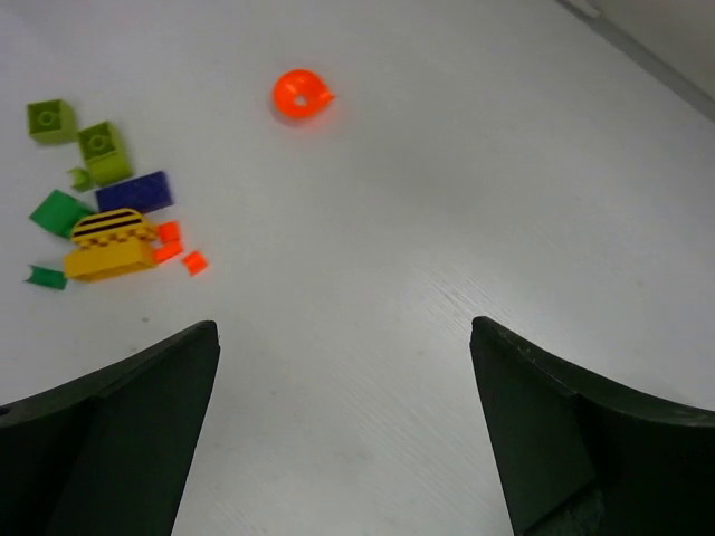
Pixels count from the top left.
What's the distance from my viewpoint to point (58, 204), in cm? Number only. 35.9
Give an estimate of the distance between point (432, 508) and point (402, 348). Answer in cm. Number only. 13.1
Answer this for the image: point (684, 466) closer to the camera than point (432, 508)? yes
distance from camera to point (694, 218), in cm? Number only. 39.6
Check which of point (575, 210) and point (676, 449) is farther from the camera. point (575, 210)
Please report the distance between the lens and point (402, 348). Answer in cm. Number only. 37.8
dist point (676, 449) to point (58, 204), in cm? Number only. 42.5
